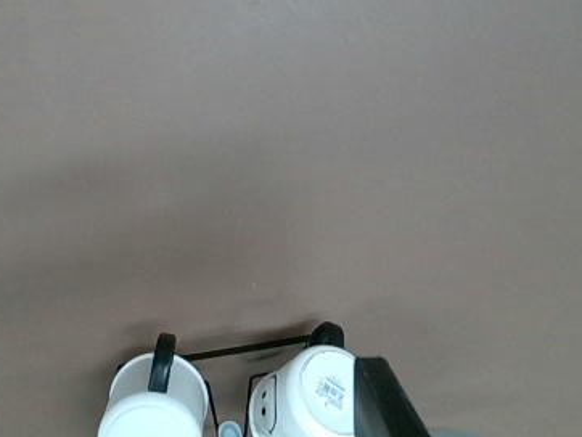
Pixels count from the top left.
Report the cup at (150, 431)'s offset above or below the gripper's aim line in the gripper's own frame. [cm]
21.8 down

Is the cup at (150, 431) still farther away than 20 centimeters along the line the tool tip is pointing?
yes

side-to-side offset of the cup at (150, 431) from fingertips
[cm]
3.8 to the left

